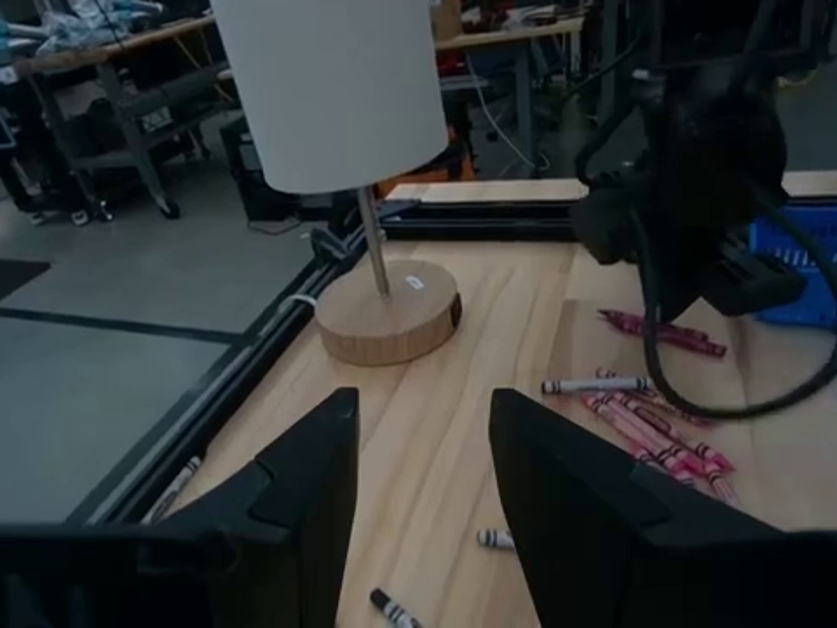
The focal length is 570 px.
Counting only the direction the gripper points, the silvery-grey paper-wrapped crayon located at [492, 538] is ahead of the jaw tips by 17.7 centimeters.
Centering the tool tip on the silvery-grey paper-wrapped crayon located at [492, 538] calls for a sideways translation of 5.8 centimeters to the right.
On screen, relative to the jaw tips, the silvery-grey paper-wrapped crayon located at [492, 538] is lower.
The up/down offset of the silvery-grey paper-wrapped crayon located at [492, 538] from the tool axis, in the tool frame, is 18.4 centimeters down.
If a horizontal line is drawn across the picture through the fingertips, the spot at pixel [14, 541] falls below it.
